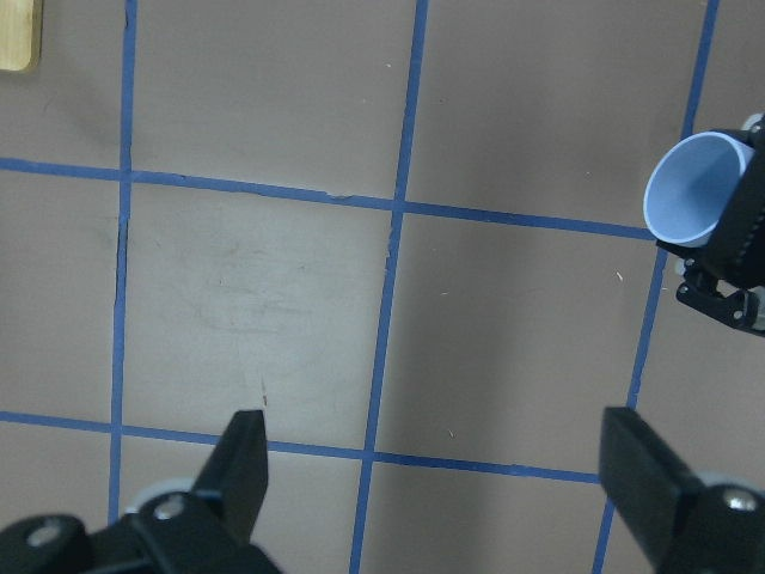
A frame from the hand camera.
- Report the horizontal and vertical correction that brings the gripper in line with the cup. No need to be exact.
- 18 cm to the right and 6 cm up in the tool frame.
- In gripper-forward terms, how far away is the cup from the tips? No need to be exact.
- Roughly 23 cm.
